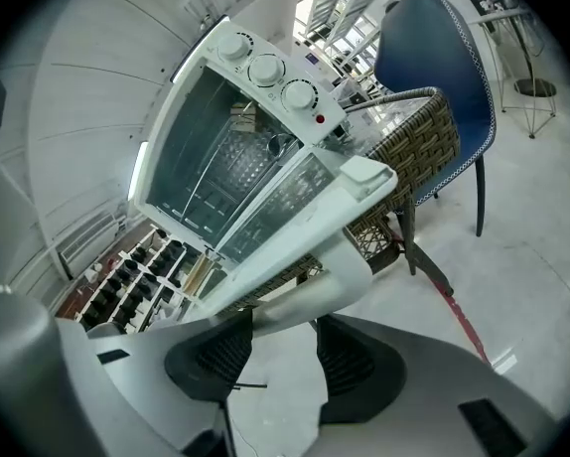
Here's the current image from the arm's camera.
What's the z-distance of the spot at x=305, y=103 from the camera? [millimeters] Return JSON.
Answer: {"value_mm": 171}
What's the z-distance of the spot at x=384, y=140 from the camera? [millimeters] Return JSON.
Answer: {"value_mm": 107}
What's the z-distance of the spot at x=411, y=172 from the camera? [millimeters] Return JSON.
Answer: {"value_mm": 114}
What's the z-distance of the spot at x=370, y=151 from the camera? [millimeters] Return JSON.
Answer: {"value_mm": 114}
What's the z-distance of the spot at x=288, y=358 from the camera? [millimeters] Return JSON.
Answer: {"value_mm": 763}
